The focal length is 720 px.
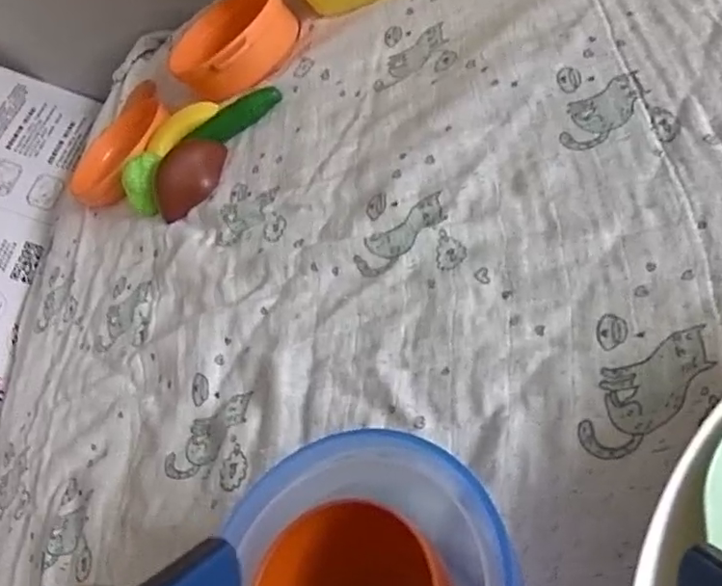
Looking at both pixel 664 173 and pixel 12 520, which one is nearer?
pixel 664 173

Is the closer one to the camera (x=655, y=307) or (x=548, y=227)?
(x=655, y=307)

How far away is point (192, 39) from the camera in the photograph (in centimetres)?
50.1

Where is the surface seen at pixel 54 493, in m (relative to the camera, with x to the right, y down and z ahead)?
(-0.175, 0.106, 0.365)

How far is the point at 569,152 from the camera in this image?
283mm

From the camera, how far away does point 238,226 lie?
384 mm

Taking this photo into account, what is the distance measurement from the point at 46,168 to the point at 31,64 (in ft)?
0.488

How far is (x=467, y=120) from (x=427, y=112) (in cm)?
2.6

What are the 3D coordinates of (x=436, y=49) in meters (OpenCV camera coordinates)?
(0.038, -0.133, 0.375)

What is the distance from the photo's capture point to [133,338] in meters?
0.392

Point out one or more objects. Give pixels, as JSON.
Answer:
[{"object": "blue-rimmed bowl", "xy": [486, 512]}]

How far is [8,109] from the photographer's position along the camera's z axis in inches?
26.58

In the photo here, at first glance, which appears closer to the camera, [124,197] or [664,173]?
[664,173]

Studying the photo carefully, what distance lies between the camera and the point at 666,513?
168 mm

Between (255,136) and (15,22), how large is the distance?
43.4 centimetres

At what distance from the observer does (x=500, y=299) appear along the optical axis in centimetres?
26.2

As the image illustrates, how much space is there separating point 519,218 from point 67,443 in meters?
0.276

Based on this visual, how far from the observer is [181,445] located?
0.318 m
